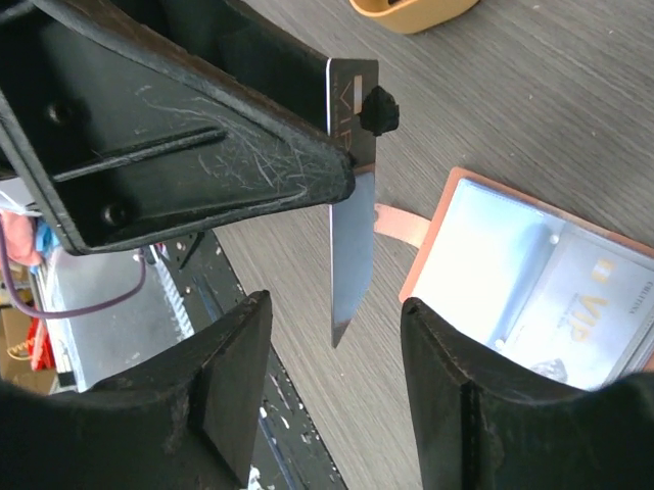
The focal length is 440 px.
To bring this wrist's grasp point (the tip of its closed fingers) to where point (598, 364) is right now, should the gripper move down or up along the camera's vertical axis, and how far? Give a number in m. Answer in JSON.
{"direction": "down", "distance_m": 0.042}

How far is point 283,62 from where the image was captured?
0.151 meters

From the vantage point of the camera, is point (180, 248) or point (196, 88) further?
point (180, 248)

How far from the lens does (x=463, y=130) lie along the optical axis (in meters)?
0.293

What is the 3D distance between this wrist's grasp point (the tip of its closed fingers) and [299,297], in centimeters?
25.6

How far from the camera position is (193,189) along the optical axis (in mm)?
131

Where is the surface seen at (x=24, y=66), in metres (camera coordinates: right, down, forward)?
(-0.080, -0.047, 0.119)

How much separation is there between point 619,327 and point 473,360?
0.570ft

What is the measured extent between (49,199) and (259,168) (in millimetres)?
62

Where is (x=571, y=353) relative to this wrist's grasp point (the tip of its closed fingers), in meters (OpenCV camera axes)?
(0.128, 0.038, 0.080)

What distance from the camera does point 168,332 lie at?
56.8cm

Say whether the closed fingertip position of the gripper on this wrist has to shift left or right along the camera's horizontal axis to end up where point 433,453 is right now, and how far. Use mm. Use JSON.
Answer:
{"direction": "right", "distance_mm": 20}

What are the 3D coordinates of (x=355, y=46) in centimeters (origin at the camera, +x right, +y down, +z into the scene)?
(2.3, -16.3, 36.3)

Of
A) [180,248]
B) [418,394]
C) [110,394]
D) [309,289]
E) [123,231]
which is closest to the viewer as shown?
[110,394]

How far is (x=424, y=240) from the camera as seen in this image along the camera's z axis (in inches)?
11.94

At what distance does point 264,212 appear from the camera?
0.415 ft

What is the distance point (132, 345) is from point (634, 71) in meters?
0.651

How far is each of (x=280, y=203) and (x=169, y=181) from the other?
35 mm

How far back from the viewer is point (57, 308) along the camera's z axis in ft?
2.927

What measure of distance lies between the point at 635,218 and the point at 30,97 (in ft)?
0.862

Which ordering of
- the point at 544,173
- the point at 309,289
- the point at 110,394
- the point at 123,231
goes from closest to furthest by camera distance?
the point at 110,394, the point at 123,231, the point at 544,173, the point at 309,289

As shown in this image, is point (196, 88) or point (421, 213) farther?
point (421, 213)

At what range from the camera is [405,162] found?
325 mm

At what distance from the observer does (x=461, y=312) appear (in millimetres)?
279

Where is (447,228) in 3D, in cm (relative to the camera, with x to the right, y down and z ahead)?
(7.9, -1.1, 28.6)

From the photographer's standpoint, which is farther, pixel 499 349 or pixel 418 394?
pixel 499 349

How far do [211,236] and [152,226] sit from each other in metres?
0.382
